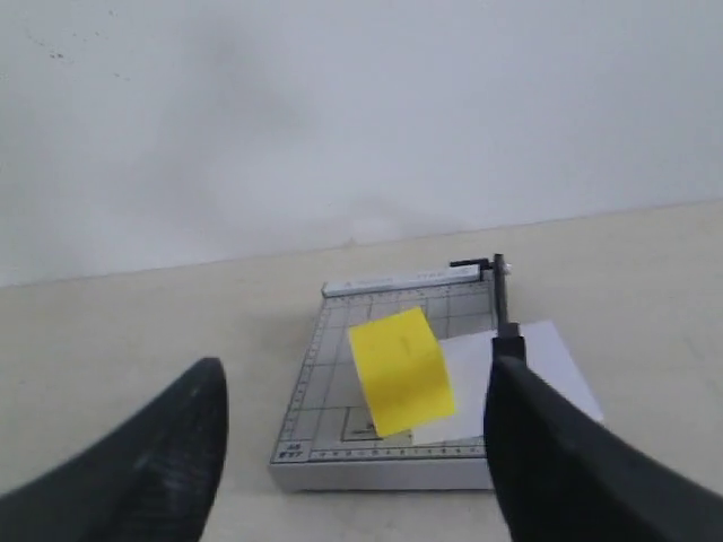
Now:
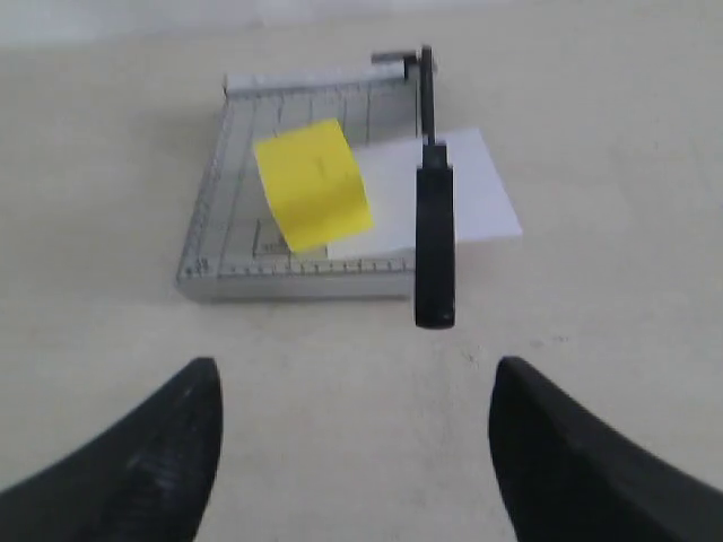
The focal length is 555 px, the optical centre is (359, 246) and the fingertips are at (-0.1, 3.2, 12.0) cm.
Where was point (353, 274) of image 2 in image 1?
[437, 458]
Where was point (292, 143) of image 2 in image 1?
[381, 326]
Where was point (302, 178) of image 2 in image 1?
[389, 356]
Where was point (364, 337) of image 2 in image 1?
[450, 532]
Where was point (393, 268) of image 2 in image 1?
[477, 453]
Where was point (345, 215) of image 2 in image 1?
[429, 395]
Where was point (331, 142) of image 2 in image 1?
[415, 325]
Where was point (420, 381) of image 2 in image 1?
out of view
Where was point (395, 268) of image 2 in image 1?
[479, 453]
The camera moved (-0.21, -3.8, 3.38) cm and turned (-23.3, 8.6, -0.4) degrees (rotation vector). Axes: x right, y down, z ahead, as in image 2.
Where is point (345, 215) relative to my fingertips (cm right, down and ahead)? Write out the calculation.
In image 1: (429, 395)
Lens distortion: small
Without the rotation = (429, 395) rotated by (23.3, -8.6, 0.4) degrees = (343, 165)
Parallax in y = 165 - 215 = -50 px
Pixels from centre = 165 - 246 = -81 px
Depth = (focal length × move down - pixels from centre × move ahead) / parallax = (555 × (-3.8) - (-81) × 3.38) / (-50) = (-2109 - (-273.78)) / (-50) = -1835.22 / (-50) = 36.7 cm
Right of the camera = (x - centre x) × depth / focal length = (345 - 359) × 36.7 / 555 = -0.9 cm
Down from the camera = (y - centre y) × depth / focal length = (215 - 246) × 36.7 / 555 = -2.0 cm
From the fingertips = (right, down, depth) - fingertips = (-0.9, -2.0, 36.7) - (-0.1, 3.2, 12.0) = (-0.8, -5.2, 24.7) cm
If I closed now, would that point be between the fingertips? no
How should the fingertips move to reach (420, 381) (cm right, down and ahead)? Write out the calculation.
In image 1: out of view, so can't triangulate
Depth by eye ≈ 36.4 cm
Right of the camera = (x - centre x) × depth / focal length = (420 - 359) × 36.4 / 555 = 4.0 cm
Down from the camera = (y - centre y) × depth / focal length = (381 - 246) × 36.4 / 555 = 8.9 cm
From the fingertips = (right, down, depth) - fingertips = (4.0, 8.9, 36.4) - (-0.1, 3.2, 12.0) = (4.1, 5.7, 24.4) cm
If I closed now, would that point be between the fingertips? no
